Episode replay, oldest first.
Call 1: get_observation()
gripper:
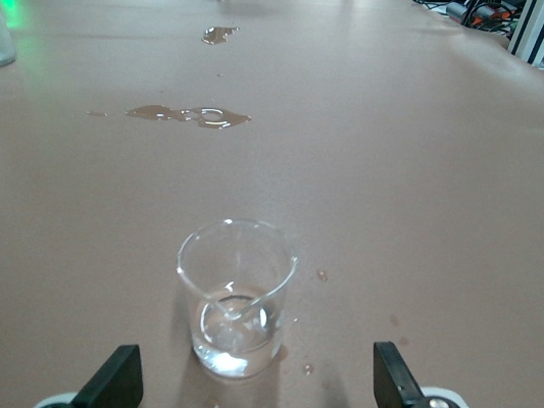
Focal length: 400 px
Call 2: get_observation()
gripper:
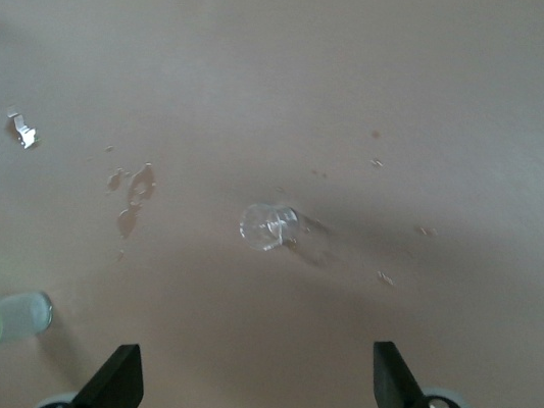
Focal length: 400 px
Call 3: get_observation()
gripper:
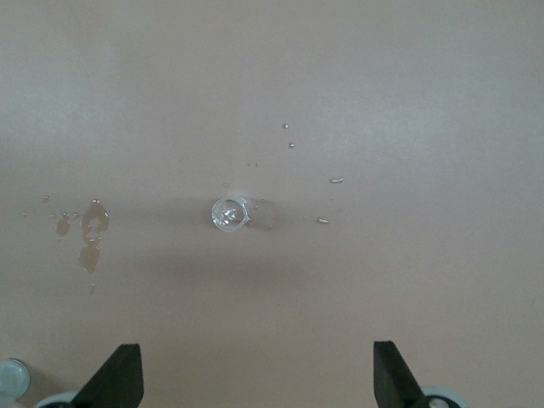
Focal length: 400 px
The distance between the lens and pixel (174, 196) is 64.4 cm.
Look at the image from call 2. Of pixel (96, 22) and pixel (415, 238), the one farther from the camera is pixel (96, 22).
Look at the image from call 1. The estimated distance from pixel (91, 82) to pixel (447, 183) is 41.0 cm.
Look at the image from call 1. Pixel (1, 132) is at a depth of 36.5 cm.
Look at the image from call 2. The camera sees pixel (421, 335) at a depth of 41.0 cm.
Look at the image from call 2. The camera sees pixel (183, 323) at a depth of 56.1 cm.
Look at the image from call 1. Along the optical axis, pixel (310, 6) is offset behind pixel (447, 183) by 56.8 cm.
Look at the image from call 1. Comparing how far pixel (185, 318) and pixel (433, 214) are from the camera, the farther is pixel (433, 214).
